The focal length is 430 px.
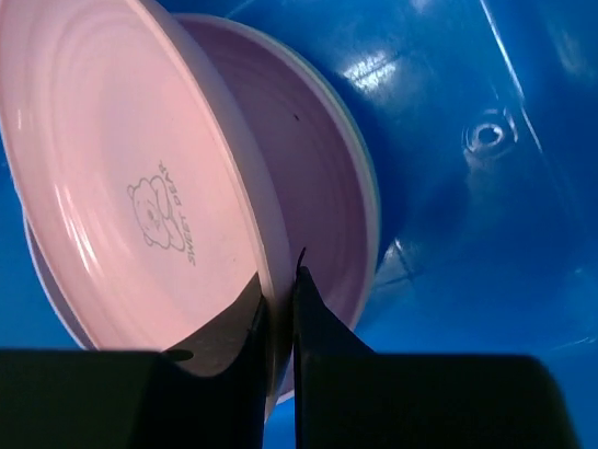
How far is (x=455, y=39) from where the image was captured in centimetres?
19.9

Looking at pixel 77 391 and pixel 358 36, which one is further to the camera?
pixel 358 36

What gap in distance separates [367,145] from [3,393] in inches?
8.17

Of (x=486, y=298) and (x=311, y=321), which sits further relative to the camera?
(x=486, y=298)

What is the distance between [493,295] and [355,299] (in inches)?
3.30

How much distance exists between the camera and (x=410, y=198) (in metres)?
0.224

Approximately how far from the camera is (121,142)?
0.187 m

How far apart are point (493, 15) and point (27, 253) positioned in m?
0.324

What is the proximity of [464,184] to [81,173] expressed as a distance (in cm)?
18.9

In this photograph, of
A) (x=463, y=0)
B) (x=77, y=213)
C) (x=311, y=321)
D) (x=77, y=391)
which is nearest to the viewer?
(x=77, y=391)

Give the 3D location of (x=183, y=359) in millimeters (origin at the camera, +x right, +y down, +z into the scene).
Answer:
(-20, 23, 72)

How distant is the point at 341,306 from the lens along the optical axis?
19.0 centimetres

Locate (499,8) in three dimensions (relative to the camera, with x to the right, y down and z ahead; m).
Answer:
(0.089, -0.096, 0.189)

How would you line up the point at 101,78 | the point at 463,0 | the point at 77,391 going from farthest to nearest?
the point at 463,0
the point at 101,78
the point at 77,391

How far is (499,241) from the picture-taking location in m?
0.216

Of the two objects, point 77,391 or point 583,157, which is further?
point 583,157

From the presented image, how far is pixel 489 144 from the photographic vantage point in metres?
0.206

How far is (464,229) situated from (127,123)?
0.552 feet

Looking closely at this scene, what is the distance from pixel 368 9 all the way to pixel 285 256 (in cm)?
14.7

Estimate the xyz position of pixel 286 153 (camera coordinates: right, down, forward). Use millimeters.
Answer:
(-6, -32, 197)

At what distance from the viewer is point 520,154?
0.665 feet

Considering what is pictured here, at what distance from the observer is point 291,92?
0.193 meters

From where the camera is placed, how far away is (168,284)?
0.202 metres
